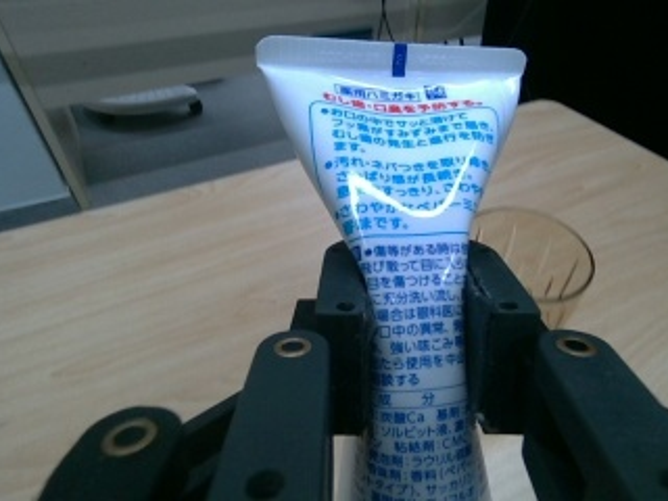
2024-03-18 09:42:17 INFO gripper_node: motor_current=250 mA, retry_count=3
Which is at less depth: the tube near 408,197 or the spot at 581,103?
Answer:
Closer: the tube near 408,197
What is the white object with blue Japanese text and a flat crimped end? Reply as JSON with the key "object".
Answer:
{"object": "toothpaste tube"}
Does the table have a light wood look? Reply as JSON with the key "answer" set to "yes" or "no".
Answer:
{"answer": "yes"}
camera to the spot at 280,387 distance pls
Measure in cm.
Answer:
Maybe 6.2 centimetres.
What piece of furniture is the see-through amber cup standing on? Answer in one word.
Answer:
Table
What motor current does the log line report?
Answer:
250 mA
